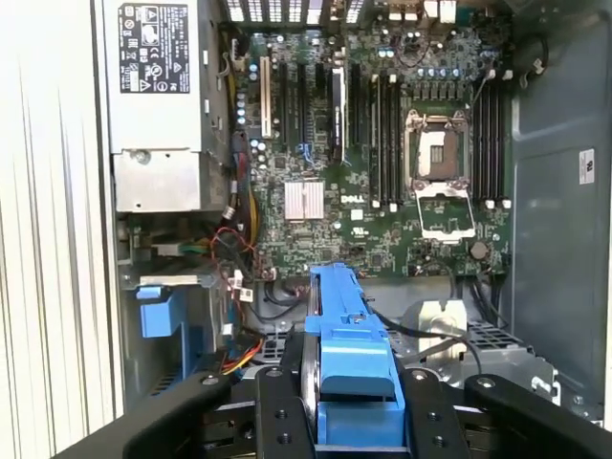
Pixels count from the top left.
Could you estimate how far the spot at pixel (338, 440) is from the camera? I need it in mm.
The spot at pixel (338, 440) sits about 94 millimeters away.
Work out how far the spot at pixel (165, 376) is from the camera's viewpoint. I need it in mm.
It's 384 millimeters away.
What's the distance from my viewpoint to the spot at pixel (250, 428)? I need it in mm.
The depth is 100 millimeters.
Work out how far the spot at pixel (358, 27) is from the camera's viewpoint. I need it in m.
I'd estimate 0.430 meters.
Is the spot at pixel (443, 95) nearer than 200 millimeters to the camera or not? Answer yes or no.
No.
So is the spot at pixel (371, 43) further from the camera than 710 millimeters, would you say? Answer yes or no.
No.
